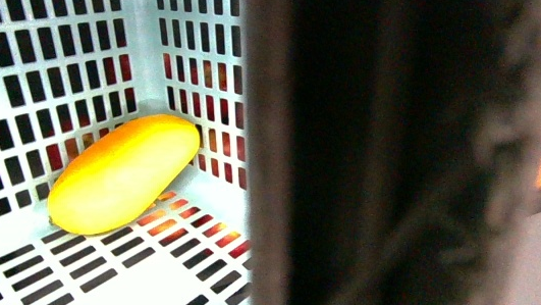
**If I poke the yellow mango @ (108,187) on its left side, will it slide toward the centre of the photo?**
yes

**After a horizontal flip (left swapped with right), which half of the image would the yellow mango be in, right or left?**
right

